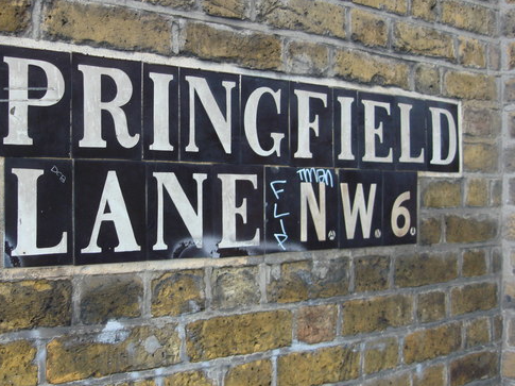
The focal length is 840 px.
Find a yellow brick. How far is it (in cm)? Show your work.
Pixel: (110, 352)
Endpoints: (48, 363), (178, 342)
Size in the image = √((178 - 48)² + (363 - 342)²) = 132 px
Real size ≈ 17.4 cm
Depth = focal length × real size / size in the image = 840 × 17.4 / 132 = 110.7 cm
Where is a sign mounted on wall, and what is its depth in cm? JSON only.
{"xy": [175, 155], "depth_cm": 114.6}
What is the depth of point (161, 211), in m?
1.130
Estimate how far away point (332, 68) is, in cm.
129.7
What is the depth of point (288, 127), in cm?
124.4
